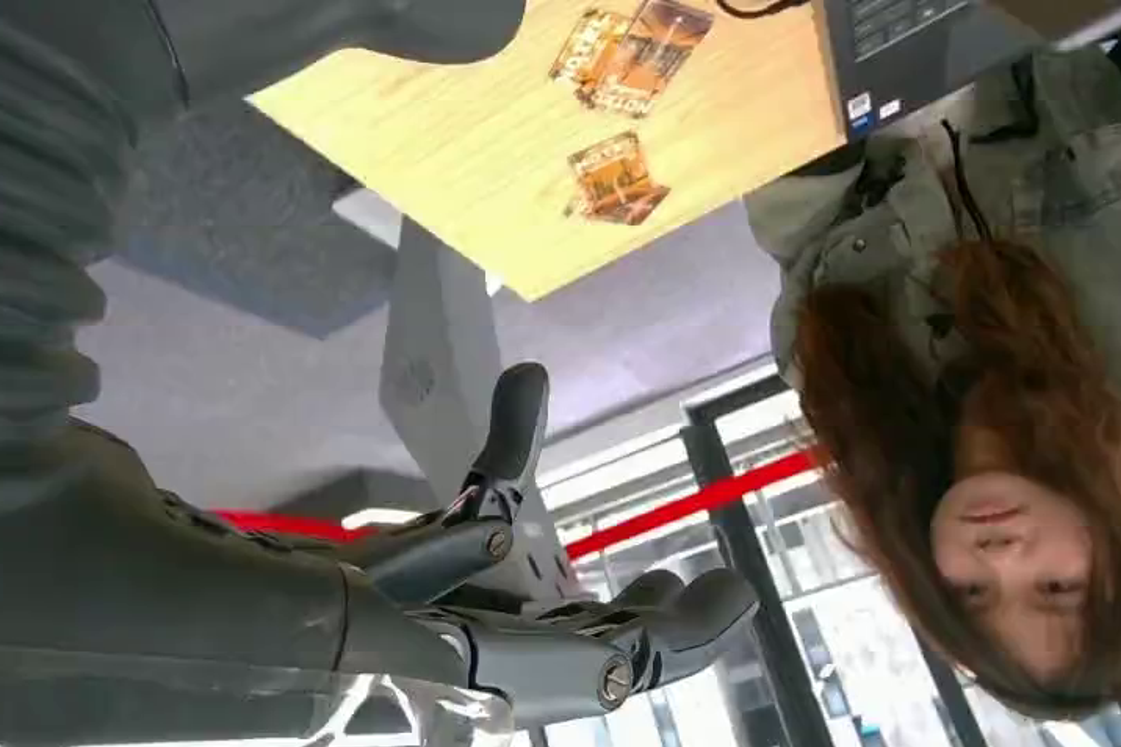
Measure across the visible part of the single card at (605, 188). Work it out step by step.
Physical size: about 6.5 cm
Edge pixels: (575, 202), (648, 170)
Size in the image = sqrt((648 - 575)^2 + (202 - 170)^2) = 80 px
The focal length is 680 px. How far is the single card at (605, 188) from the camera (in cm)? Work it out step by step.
Distance = focal length * physical size / size in the image = 680 * 6.5 / 80 = 55.2 cm
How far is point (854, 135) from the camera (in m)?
0.563
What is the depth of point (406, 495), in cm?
360.5
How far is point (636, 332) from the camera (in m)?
2.871
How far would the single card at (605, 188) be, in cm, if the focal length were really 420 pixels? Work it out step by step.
Distance = focal length * physical size / size in the image = 420 * 6.5 / 80 = 34.1 cm
